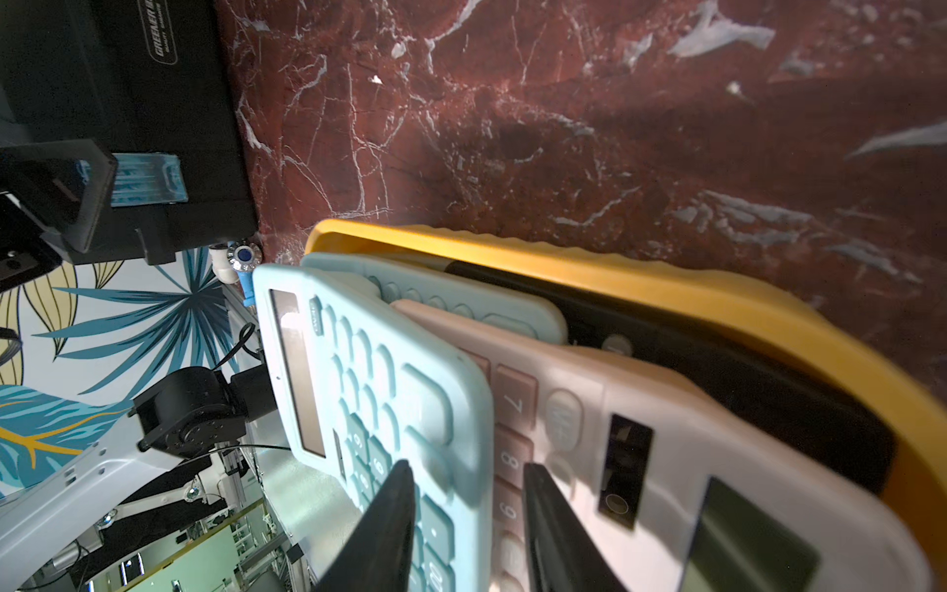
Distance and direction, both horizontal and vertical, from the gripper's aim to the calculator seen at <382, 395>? left 2.9 cm and up 0.6 cm
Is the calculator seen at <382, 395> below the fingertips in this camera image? no
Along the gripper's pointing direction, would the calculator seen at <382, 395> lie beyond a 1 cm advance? yes
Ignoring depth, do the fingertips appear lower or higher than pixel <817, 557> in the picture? higher
